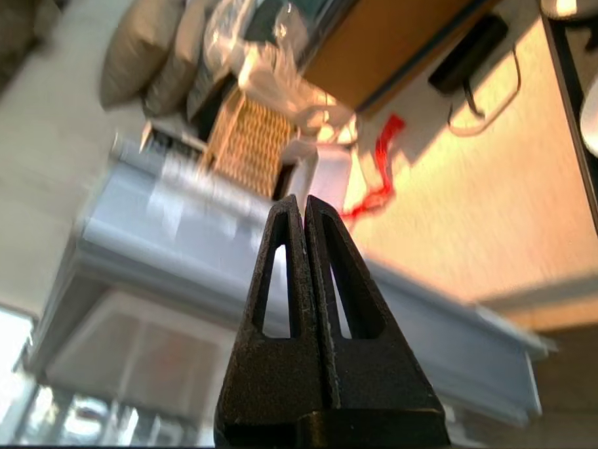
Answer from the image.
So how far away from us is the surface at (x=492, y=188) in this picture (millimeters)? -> Looks like 443 mm.
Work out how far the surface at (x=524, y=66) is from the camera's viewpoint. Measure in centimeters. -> Somewhere near 48.0 cm.
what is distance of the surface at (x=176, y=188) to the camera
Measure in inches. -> It's roughly 9.4 in from the lens.
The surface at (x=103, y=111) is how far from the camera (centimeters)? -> The surface at (x=103, y=111) sits about 146.4 cm away.
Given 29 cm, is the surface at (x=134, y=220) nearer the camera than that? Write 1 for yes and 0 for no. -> 1
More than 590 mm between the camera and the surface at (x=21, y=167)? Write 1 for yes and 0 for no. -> 1
